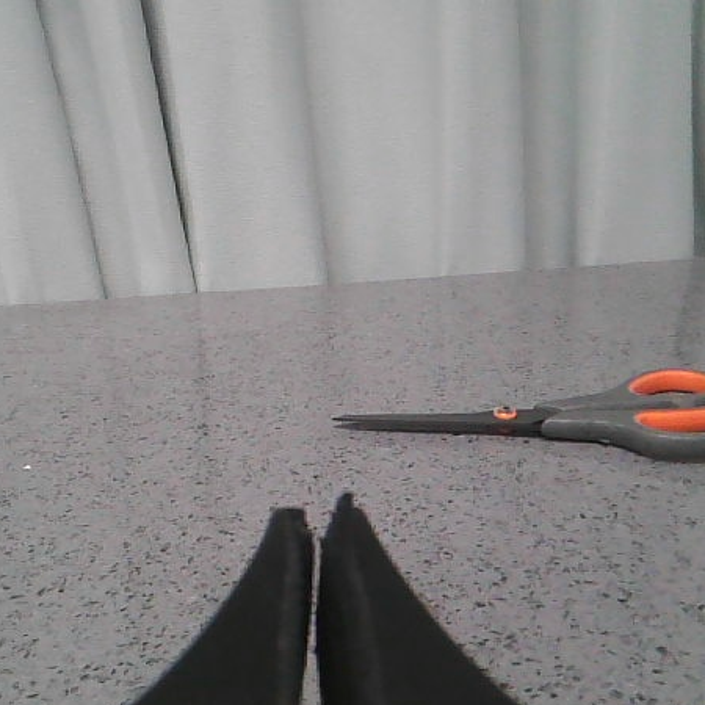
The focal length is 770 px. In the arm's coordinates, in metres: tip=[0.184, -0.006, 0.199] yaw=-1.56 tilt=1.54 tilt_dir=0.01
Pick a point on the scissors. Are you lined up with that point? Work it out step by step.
Scissors: at (666, 414)
Spot straight below the gripper: below the picture
Error right in the picture ≈ 0.154 m
Error up in the picture ≈ 0.209 m
Picture right, in the arm's axes = (cos(yaw), sin(yaw)) = (cos(-1.56), sin(-1.56)) = (0.011, -1.000)
Picture up, in the arm's axes = (-sin(yaw), cos(yaw)) = (1.000, 0.011)
Move = error right × picture right + error up × picture up = 0.154 × (0.011, -1.000) + 0.209 × (1.000, 0.011) = (0.211, -0.152) m
Target = tip + move = (0.184, -0.006) + (0.211, -0.152) = (0.395, -0.158) m
Distance to move = √(0.211² + (-0.152)²) = 0.260 m
Lined up (within 0.02 m)? 0.260 ≥ 0.02, so no
